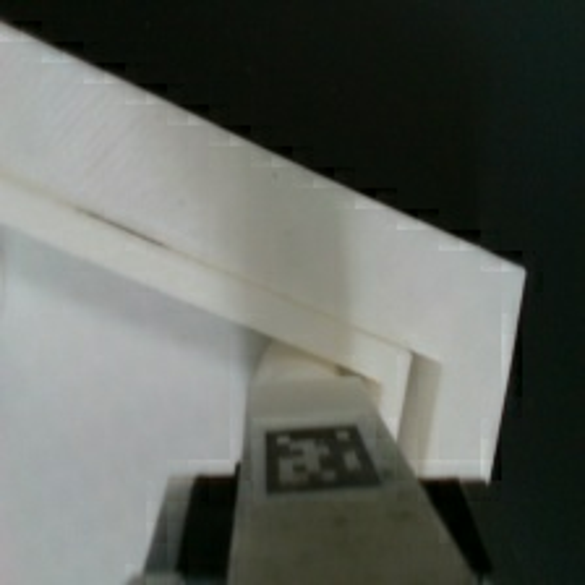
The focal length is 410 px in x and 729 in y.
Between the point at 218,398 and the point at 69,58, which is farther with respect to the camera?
the point at 218,398

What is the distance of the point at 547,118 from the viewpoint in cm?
14.2

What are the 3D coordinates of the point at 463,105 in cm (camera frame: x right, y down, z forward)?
(5.6, -3.4, 13.9)

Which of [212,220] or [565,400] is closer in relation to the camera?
[212,220]

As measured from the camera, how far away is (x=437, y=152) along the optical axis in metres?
0.140

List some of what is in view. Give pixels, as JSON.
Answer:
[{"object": "leg", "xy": [319, 458]}]

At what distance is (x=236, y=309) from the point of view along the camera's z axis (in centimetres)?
11.3

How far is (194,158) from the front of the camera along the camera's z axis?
4.23 inches

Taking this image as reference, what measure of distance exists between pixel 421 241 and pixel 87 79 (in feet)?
0.297

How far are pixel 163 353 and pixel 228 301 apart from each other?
1.54 inches

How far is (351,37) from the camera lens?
13.4 cm

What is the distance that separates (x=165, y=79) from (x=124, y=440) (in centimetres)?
7.0

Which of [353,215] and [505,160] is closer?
[353,215]

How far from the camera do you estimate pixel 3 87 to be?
10.3 centimetres

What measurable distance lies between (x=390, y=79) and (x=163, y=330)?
0.089m

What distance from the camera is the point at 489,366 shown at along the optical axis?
0.120m

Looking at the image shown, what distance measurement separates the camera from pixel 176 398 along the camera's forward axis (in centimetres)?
14.1

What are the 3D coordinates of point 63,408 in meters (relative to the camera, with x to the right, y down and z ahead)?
(-0.078, 0.023, 0.139)
